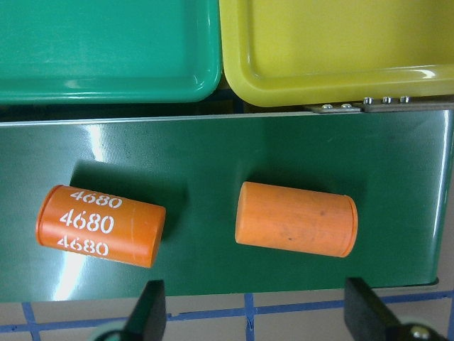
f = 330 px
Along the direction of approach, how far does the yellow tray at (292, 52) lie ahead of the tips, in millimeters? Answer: 152 millimeters
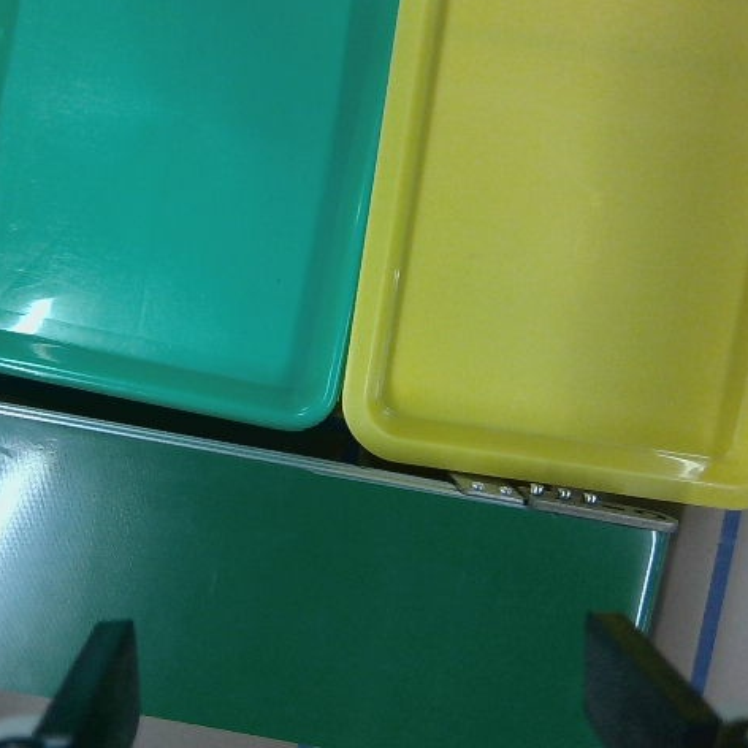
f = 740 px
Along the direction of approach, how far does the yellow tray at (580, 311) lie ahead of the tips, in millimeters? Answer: 286 millimeters
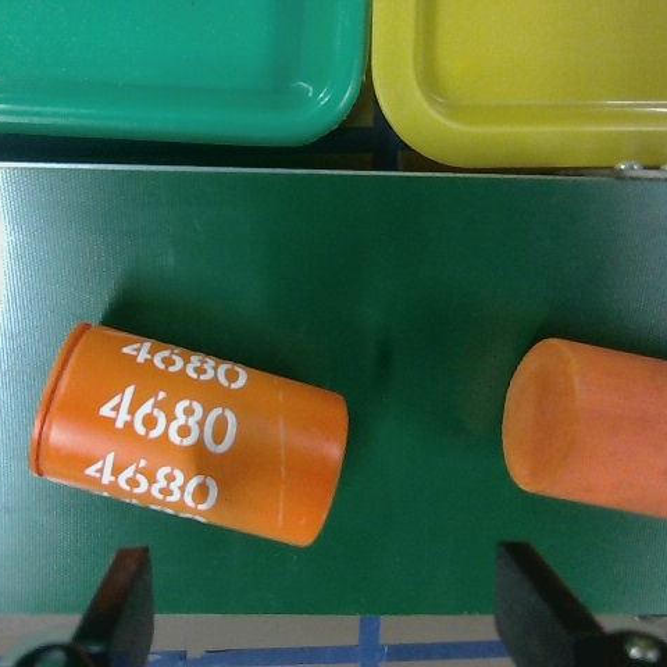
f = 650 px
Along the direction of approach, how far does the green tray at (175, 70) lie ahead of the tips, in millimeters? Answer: 101 millimeters
